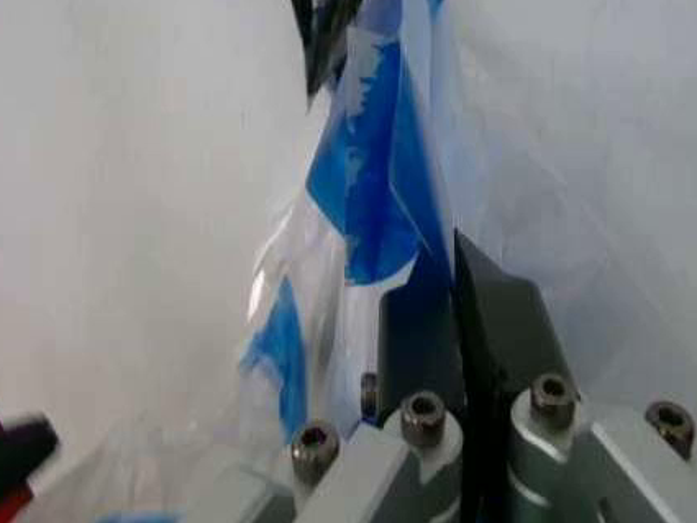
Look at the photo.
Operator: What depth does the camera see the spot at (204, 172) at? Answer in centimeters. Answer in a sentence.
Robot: Along the camera's viewing axis, the spot at (204, 172) is 43.7 cm out.
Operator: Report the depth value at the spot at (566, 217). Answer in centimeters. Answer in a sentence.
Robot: In this image, the depth of the spot at (566, 217) is roughly 29.1 cm.
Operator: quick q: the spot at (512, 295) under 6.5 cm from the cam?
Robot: no
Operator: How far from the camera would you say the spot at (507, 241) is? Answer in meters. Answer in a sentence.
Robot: From where the picture was taken, the spot at (507, 241) is about 0.314 m away.
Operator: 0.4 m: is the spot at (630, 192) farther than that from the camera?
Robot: no
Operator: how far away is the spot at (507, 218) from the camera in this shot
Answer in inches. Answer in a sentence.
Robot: The estimated depth of the spot at (507, 218) from the camera is 12.2 in.
